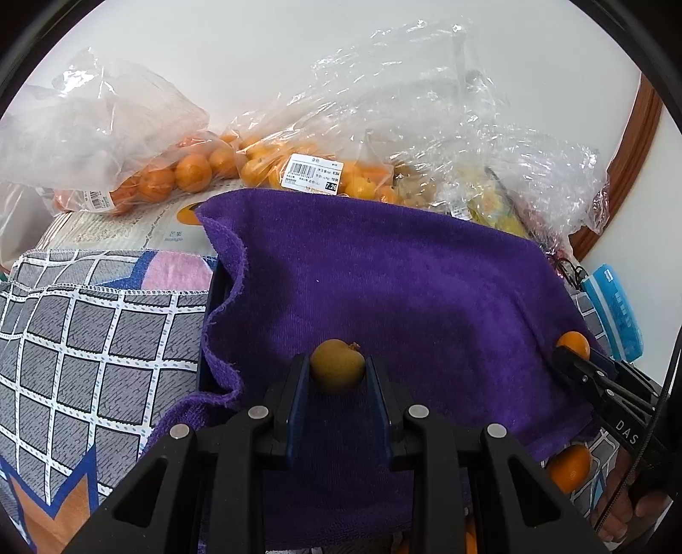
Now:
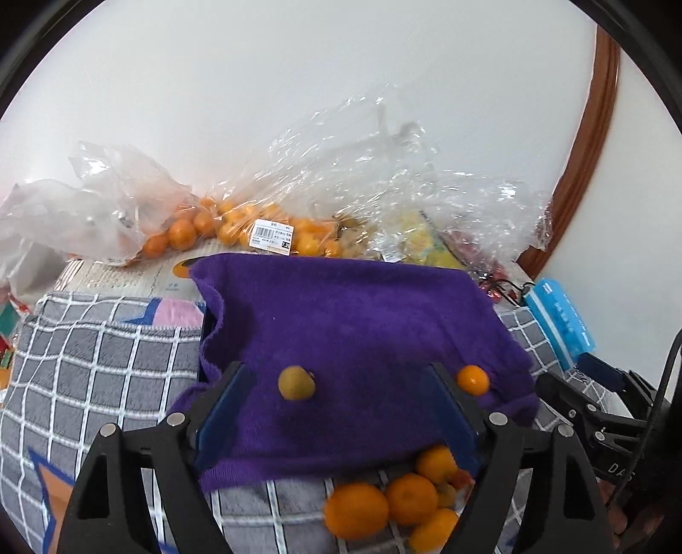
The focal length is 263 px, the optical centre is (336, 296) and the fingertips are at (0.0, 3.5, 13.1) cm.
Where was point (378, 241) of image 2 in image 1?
[446, 193]
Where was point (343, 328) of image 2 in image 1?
[409, 299]
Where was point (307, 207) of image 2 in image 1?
[357, 145]
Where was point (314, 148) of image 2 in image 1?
[372, 73]
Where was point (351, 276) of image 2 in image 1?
[415, 232]
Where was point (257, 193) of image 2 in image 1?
[294, 121]
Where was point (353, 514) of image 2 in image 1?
out of view
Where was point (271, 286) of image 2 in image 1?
[312, 234]
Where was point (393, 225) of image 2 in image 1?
[461, 177]
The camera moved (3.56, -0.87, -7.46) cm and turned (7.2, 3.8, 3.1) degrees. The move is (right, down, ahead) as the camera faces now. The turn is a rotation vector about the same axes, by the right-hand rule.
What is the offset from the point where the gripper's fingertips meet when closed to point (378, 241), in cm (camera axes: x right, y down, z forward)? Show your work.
Match in image 1: (446, 193)
Lens distortion: too large to triangulate
Depth ≈ 33.4 cm
Right of the camera = (x - centre x) * depth / focal length = (378 - 336) * 33.4 / 263 = 5.3 cm
Down from the camera = (y - centre y) * depth / focal length = (241 - 296) * 33.4 / 263 = -7.0 cm
From the fingertips = (right, down, depth) - fingertips = (5.3, -7.0, 33.4) - (0.0, 3.5, 13.1) = (5.3, -10.5, 20.3) cm
Would the fingertips close on that exact spot? no
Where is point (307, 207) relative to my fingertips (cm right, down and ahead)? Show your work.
Match in image 1: (357, 145)
Lens distortion: too large to triangulate
Depth ≈ 32.4 cm
Right of the camera ≈ -3.7 cm
Down from the camera ≈ -11.5 cm
From the fingertips = (right, down, depth) - fingertips = (-3.7, -11.5, 32.4) - (0.0, 3.5, 13.1) = (-3.7, -15.0, 19.3) cm
Would the fingertips close on that exact spot? no
